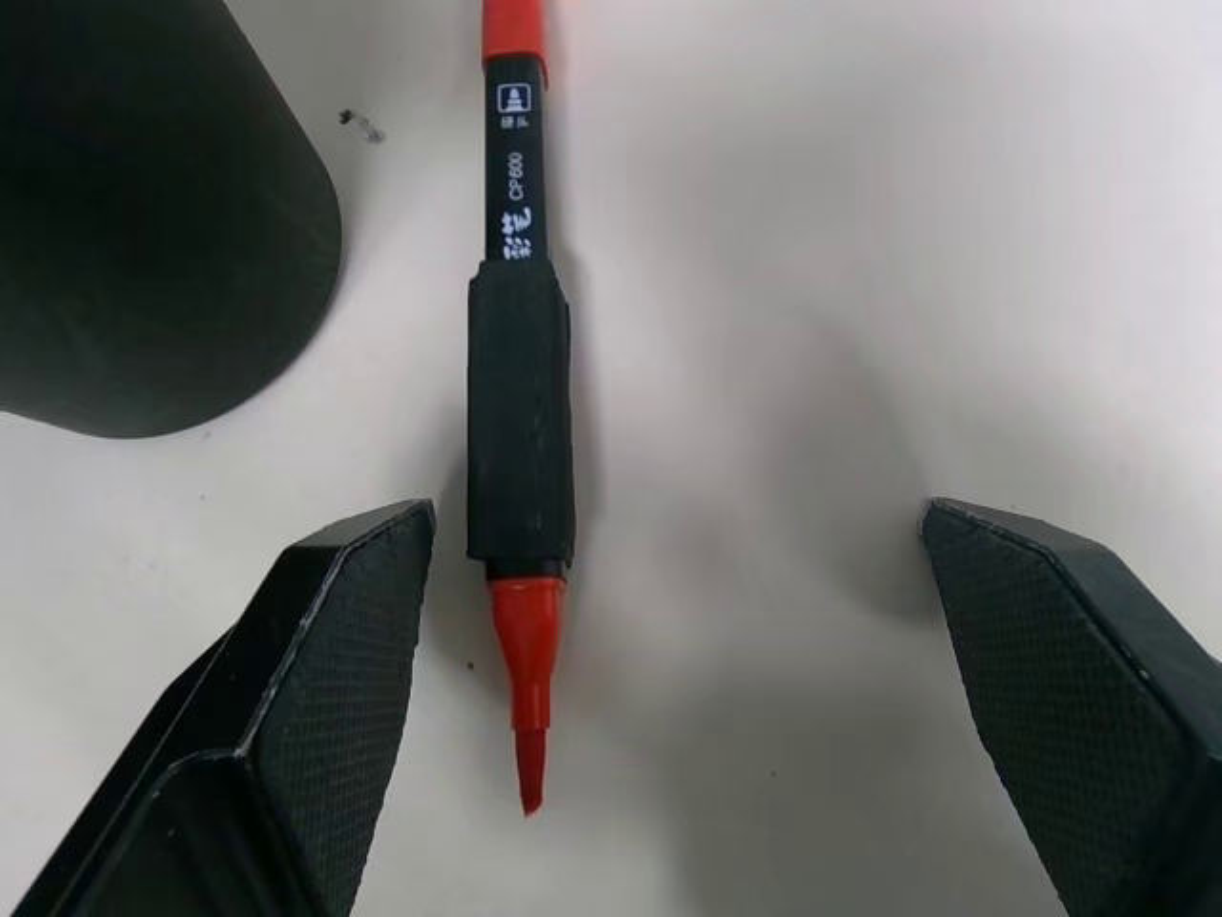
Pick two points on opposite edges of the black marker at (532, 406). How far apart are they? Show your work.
True size ≈ 1.5 cm
Opposite edges: (468, 406), (569, 406)
Apparent size = 569 − 468 = 101 px
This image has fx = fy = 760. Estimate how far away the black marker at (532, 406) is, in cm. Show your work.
Distance = focal length × true size ÷ apparent size = 760 × 1.5 ÷ 101 = 11.3 cm
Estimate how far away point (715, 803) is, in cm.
10.0
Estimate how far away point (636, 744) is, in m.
0.103
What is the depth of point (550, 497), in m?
0.106
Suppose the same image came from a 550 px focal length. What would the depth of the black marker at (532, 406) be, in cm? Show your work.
Distance = focal length × true size ÷ apparent size = 550 × 1.5 ÷ 101 = 8.2 cm
